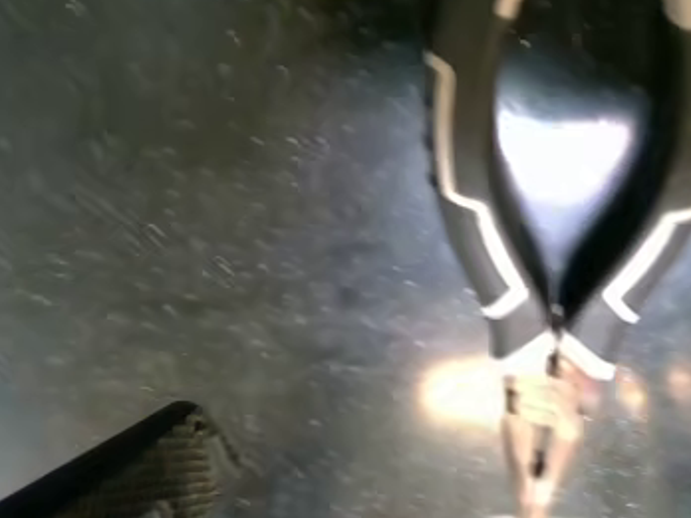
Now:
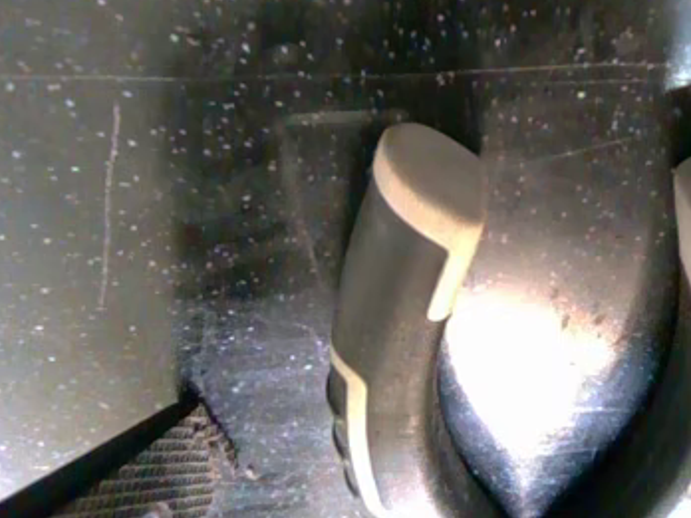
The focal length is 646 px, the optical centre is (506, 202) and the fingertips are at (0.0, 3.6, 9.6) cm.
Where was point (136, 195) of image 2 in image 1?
out of view
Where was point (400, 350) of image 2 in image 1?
[476, 39]
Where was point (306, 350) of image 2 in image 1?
[404, 96]
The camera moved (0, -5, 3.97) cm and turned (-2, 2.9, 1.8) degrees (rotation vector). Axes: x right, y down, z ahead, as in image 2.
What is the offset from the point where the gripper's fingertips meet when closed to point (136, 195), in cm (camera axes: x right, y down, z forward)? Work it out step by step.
In image 1: out of view, so can't triangulate
Depth ≈ 8.4 cm
Right of the camera = (x - centre x) * depth / focal length = (136 - 506) * 8.4 / 646 = -4.8 cm
Down from the camera = (y - centre y) * depth / focal length = (195 - 202) * 8.4 / 646 = -0.1 cm
From the fingertips = (right, down, depth) - fingertips = (-4.8, -0.1, 8.4) - (0.0, 3.6, 9.6) = (-4.8, -3.7, -1.2) cm
Would the fingertips close on that exact spot? no
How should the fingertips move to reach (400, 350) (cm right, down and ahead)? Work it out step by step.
In image 1: (476, 39)
Lens distortion: small
With the camera's turn undone = (476, 39) rotated by (2, -2.9, -1.8) degrees = (437, 16)
Disparity in y = 16 - 350 = -334 px
Pixels from centre = 16 - 202 = -186 px
Depth = (focal length * move down - pixels from centre * move ahead) / disparity = (646 * (-5) - (-186) * 3.97) / (-334) = (-3230 - (-738.42)) / (-334) = -2491.58 / (-334) = 7.5 cm
Right of the camera = (x - centre x) * depth / focal length = (400 - 506) * 7.5 / 646 = -1.2 cm
Down from the camera = (y - centre y) * depth / focal length = (350 - 202) * 7.5 / 646 = 1.7 cm
From the fingertips = (right, down, depth) - fingertips = (-1.2, 1.7, 7.5) - (0.0, 3.6, 9.6) = (-1.2, -1.9, -2.1) cm
Would the fingertips close on that exact spot? no
